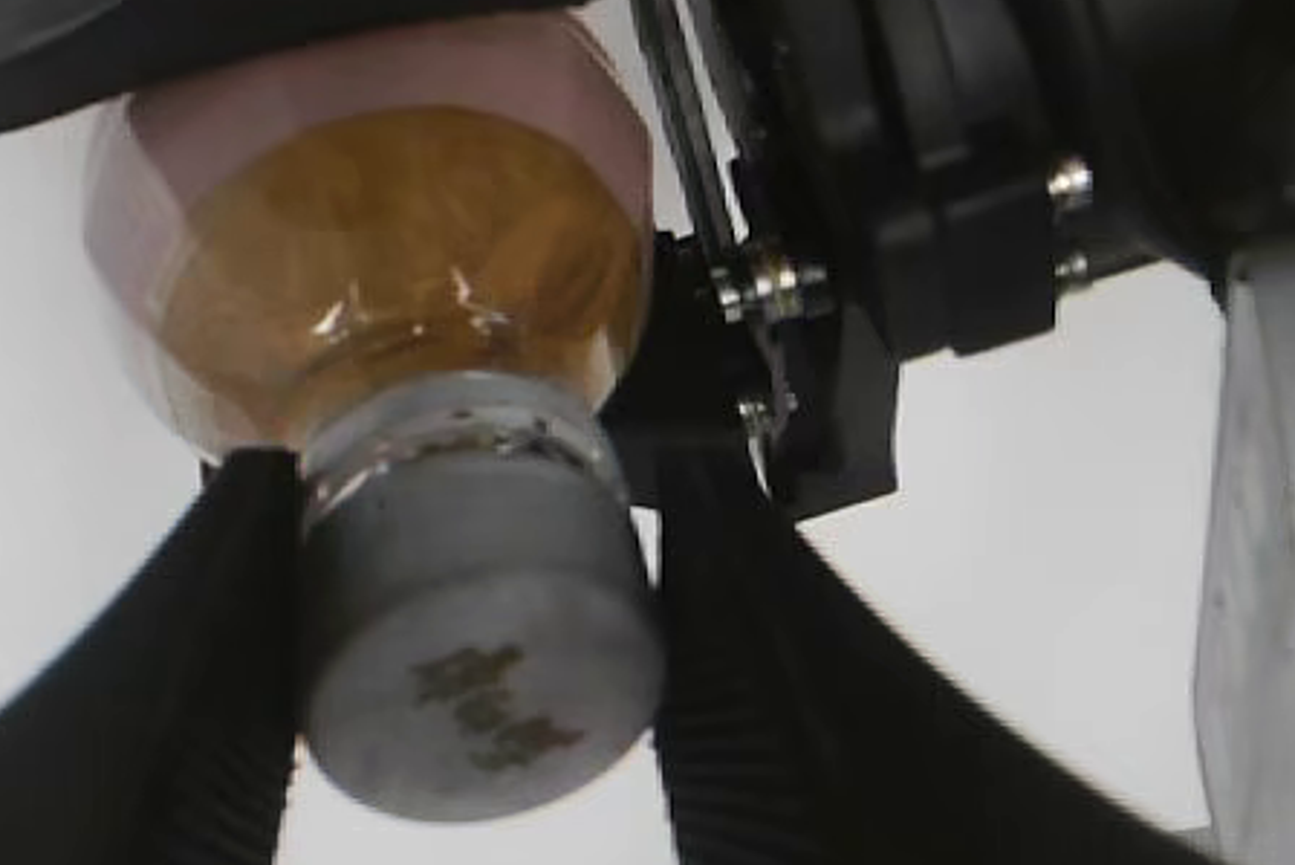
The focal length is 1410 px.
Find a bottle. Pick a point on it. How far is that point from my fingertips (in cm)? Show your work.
Where the fingertips would meet: at (484, 569), depth ≈ 12.1 cm
Bottle: at (371, 244), depth ≈ 12.2 cm
Ahead = object depth - fingertip depth = 12.2 - 12.1 = 0.1 cm
Right of the fingertips ≈ -1.0 cm
Down from the fingertips ≈ -2.8 cm
Straight-line distance = √(ahead² + right² + down²) = √(0.1² + (-1.0)² + (-2.8)²) = 3.0 cm
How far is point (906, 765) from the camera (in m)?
0.075
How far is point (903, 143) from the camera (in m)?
0.123
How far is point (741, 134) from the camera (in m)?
0.147
